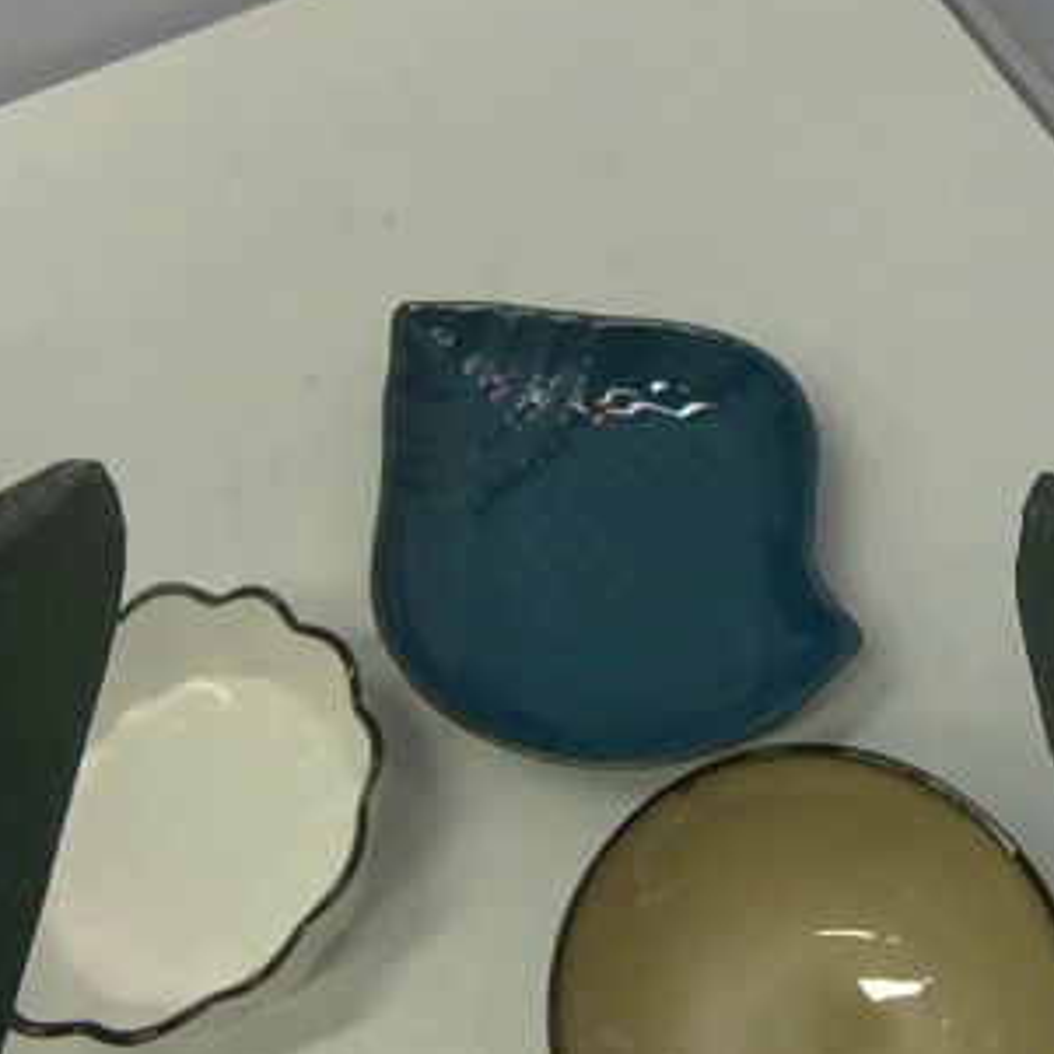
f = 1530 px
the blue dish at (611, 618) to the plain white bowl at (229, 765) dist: 13.4 cm
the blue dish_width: 14.6 cm
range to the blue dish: 49.7 cm
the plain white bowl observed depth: 49.8 cm
